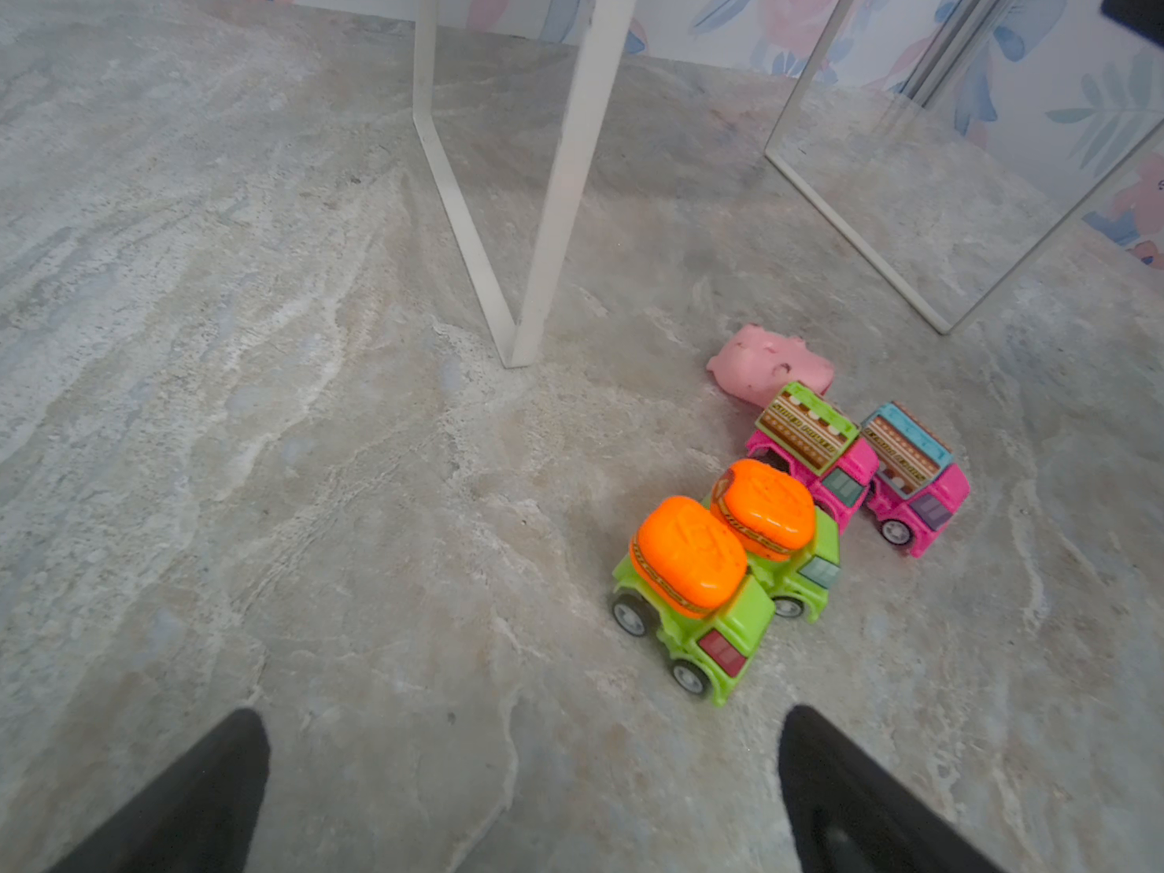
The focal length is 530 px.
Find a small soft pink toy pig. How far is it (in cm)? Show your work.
Pixel: (764, 358)
Endpoints: (755, 404), (786, 337)
Size in pixels = √((786 − 755)² + (404 − 337)²) = 74 px
Physical size ≈ 3.1 cm
Depth = focal length × physical size ÷ size in pixels = 530 × 3.1 ÷ 74 = 22.2 cm
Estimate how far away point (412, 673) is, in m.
0.147
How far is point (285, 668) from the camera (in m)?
0.141
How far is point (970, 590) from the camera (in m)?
0.211
